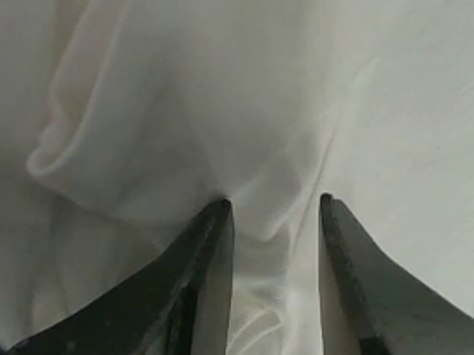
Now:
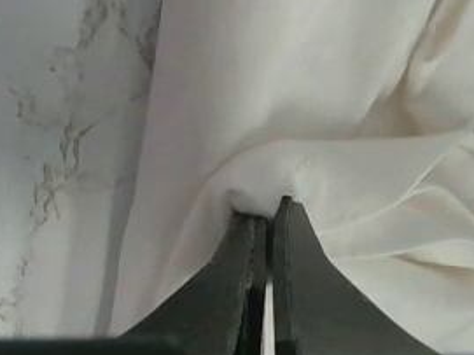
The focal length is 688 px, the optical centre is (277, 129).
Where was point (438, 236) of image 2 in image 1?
out of view
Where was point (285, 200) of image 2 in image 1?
moved
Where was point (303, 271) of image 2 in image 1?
on the gripper
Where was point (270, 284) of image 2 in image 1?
on the gripper
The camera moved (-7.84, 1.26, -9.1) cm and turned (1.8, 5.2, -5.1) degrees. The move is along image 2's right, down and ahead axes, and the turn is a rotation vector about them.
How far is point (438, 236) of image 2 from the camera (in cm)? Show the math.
Match in image 1: out of view, so can't triangulate
Depth ~ 19.7 cm
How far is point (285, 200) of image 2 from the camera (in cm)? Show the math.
Match in image 1: it moved, so can't triangulate
Depth ~ 14.2 cm
